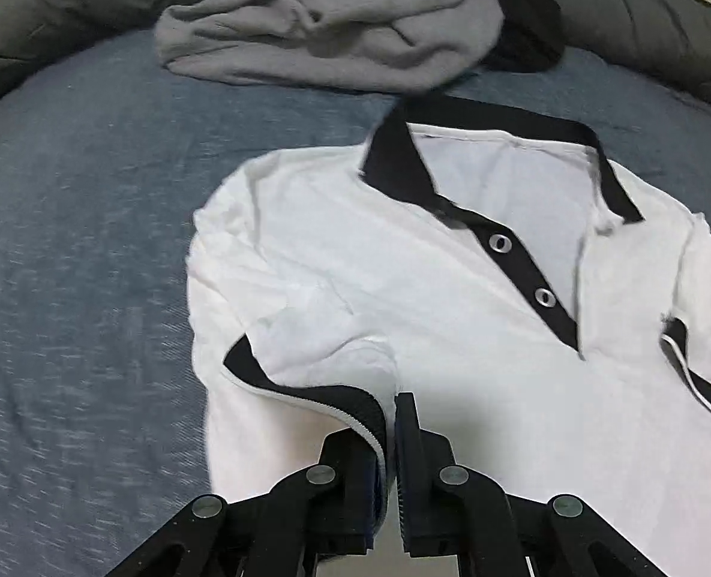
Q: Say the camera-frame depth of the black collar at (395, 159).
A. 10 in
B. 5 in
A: A
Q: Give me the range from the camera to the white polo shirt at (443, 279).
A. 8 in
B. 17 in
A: A
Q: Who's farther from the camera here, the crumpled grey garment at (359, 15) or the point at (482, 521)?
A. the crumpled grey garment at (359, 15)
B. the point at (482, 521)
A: A
